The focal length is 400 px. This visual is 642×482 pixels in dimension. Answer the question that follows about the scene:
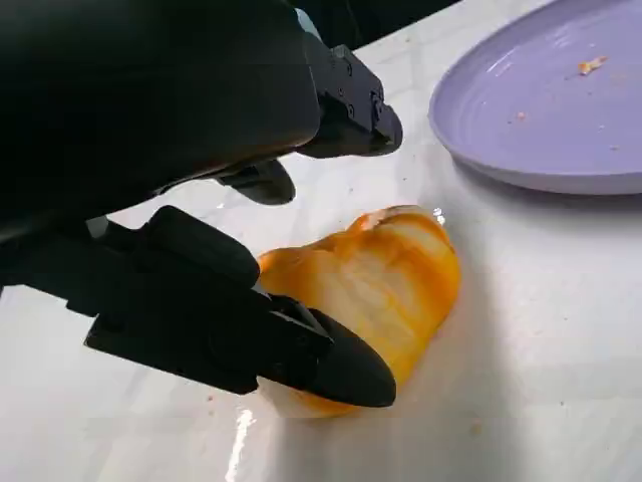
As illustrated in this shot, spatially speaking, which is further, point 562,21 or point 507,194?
point 562,21

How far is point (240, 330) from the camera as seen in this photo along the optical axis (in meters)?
0.094

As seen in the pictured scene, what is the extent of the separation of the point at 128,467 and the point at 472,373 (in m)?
0.165

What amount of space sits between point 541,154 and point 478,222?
0.049m

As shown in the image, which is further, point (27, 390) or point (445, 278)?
point (27, 390)

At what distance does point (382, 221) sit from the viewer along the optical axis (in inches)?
6.27

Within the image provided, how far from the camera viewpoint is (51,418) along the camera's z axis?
0.243 m

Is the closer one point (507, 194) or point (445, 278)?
point (445, 278)

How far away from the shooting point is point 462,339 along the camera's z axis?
15.2 centimetres

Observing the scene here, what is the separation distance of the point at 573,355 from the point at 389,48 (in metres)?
0.399

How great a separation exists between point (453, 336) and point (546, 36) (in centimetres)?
22.3

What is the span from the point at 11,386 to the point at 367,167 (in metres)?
0.315

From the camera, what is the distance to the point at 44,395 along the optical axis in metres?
0.267

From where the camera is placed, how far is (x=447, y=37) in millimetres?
382

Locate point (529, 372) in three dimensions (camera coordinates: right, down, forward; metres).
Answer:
(0.069, 0.044, 0.133)

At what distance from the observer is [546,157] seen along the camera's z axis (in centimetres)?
19.5

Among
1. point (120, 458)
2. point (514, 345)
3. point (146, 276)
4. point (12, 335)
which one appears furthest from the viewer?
point (12, 335)

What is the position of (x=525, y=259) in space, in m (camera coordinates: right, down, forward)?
(0.083, 0.007, 0.165)

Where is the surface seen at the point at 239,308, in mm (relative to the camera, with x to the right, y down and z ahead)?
(-20, 16, 93)

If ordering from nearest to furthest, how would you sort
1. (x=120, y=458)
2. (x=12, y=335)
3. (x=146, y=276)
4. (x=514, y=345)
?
(x=146, y=276) → (x=514, y=345) → (x=120, y=458) → (x=12, y=335)

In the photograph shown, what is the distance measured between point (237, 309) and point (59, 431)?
217mm

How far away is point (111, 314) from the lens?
8.1cm

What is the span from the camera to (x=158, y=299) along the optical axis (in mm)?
85
